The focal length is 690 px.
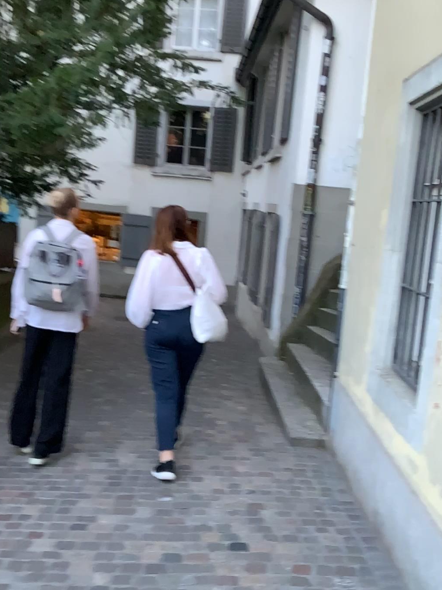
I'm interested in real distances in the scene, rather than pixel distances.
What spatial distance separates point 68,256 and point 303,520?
2.08m

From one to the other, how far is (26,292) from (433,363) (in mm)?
2510

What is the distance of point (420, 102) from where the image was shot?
10.8ft

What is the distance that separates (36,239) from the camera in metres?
4.21

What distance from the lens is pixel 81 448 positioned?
4.59m

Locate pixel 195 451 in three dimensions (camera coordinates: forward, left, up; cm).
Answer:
(465, 17, -105)

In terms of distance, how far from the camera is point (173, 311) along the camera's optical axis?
166 inches

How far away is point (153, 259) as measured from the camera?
4.23 meters

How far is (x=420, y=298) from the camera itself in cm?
321

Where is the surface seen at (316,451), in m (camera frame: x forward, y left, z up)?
(4.74, -0.66, -1.08)

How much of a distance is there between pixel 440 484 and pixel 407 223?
143cm

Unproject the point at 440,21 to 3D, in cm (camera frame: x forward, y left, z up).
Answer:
(304, -96, 120)

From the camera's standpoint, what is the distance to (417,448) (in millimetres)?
2852

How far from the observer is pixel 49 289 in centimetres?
418

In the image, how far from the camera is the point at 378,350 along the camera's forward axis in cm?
382

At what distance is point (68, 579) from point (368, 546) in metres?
1.38

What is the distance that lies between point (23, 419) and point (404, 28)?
3.20m
